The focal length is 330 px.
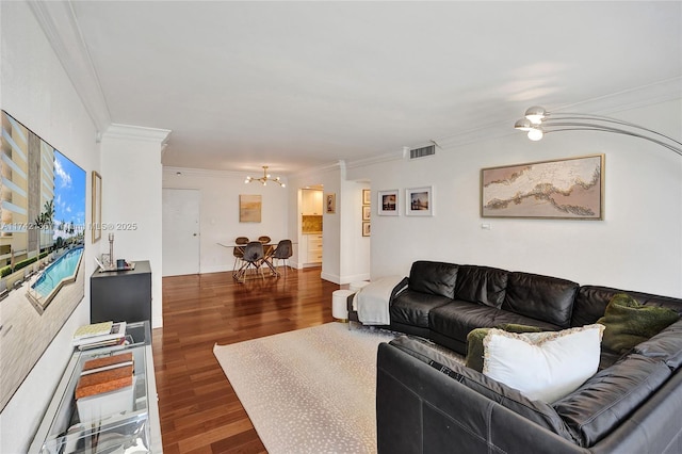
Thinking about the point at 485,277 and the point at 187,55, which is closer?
the point at 187,55

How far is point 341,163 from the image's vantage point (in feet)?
20.6

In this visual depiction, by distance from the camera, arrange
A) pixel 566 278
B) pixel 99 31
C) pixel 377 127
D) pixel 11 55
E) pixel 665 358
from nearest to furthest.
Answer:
pixel 11 55 → pixel 665 358 → pixel 99 31 → pixel 566 278 → pixel 377 127

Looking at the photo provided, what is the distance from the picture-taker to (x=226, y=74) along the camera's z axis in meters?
2.39

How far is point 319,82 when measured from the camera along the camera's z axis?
2.54 meters

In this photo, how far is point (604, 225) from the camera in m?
3.00

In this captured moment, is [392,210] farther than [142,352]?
Yes

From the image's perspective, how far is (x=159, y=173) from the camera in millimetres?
4020

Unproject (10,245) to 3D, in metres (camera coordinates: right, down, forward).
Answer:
(-1.07, 0.06, 1.06)

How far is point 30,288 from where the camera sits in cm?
124

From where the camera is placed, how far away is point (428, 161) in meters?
4.71

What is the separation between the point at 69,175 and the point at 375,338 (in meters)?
3.07

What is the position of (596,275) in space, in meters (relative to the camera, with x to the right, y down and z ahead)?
(2.39, 0.45, 3.07)

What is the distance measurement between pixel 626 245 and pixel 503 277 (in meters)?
1.04

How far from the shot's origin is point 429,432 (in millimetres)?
1353

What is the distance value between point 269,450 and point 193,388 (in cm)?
103

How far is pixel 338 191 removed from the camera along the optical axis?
256 inches

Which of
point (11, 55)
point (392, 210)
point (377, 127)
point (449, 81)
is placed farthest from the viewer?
point (392, 210)

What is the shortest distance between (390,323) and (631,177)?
260cm

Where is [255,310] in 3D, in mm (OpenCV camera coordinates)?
(-1230, 1199, 4715)

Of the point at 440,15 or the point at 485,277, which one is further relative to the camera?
the point at 485,277

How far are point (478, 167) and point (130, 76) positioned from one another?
12.0 feet

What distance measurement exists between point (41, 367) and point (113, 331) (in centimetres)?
89
